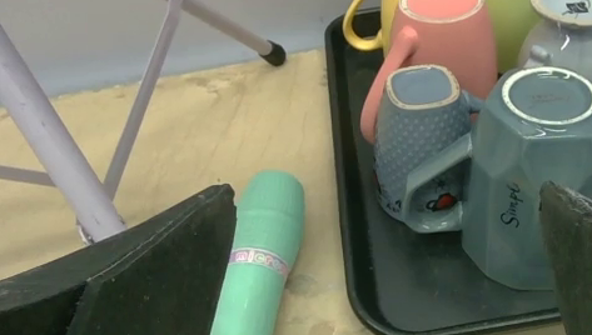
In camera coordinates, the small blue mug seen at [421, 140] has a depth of 30.5 centimeters.
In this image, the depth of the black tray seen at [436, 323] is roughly 29.8 centimeters.
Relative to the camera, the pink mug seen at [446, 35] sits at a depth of 33.5 centimeters.
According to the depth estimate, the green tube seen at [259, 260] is 31.3 centimeters from the camera.
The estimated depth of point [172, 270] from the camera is 10.5 centimeters.
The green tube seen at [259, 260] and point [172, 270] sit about 21.0 centimeters from each other.
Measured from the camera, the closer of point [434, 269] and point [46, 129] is point [46, 129].
